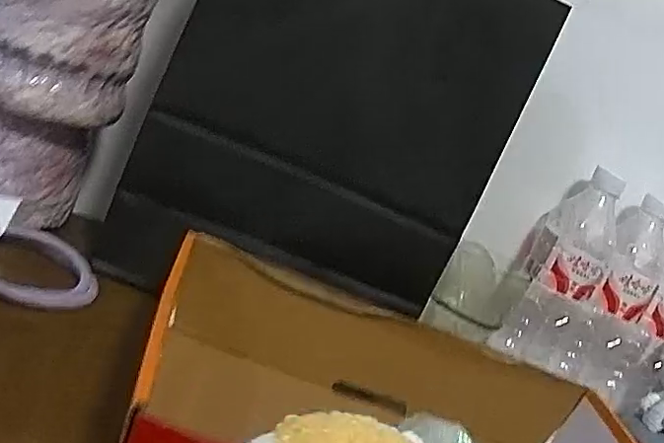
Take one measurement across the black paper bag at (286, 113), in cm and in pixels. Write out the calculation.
True size ≈ 25.2 cm
Edges: (171, 58), (476, 203)
Apparent size = √((476 - 171)² + (203 - 58)²) = 338 px
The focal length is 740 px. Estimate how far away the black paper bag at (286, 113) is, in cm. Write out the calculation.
Distance from the camera = focal length · true size / apparent size = 740 · 25.2 / 338 = 55.2 cm
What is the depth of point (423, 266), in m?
0.57
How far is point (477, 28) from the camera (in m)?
0.51
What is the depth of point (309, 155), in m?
0.54
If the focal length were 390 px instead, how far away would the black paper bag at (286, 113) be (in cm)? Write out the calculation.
Distance from the camera = focal length · true size / apparent size = 390 · 25.2 / 338 = 29.1 cm
